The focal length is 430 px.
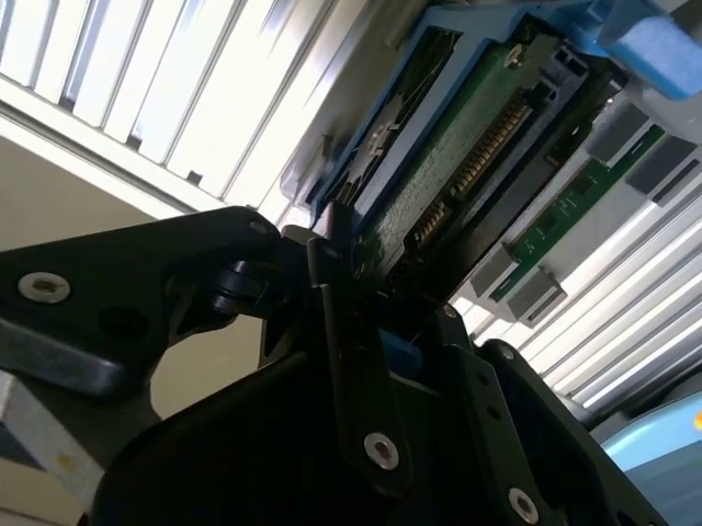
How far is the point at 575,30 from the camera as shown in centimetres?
8.9

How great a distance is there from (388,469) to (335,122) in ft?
0.732

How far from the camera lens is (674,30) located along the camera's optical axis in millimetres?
75

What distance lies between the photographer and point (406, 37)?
0.227 metres

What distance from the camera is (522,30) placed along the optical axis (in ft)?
0.324

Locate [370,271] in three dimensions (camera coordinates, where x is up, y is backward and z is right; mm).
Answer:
(-1, -118, 5)

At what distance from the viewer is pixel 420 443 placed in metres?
0.078

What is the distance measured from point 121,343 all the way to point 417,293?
7.1 centimetres

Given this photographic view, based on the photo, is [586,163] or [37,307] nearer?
[37,307]

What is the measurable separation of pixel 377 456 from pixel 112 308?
0.046 meters

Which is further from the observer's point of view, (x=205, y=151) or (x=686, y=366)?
(x=686, y=366)

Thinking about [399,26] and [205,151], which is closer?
[399,26]

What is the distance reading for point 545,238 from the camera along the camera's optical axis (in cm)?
27.2

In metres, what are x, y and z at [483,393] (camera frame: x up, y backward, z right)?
(-0.026, -0.087, 0.027)

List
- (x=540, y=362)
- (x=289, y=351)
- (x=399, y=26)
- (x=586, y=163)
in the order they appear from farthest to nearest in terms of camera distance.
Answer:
(x=540, y=362) > (x=586, y=163) > (x=399, y=26) > (x=289, y=351)

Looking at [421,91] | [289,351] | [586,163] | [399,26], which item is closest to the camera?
[289,351]

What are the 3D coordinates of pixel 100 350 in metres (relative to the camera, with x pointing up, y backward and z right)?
(-0.012, -0.060, -0.035)

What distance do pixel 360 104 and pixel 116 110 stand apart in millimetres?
143

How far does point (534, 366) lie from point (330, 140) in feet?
0.840

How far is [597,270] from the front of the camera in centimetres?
31.5

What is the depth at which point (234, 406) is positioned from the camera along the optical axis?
0.222ft

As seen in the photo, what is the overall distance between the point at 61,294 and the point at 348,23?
0.218m

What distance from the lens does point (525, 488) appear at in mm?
69
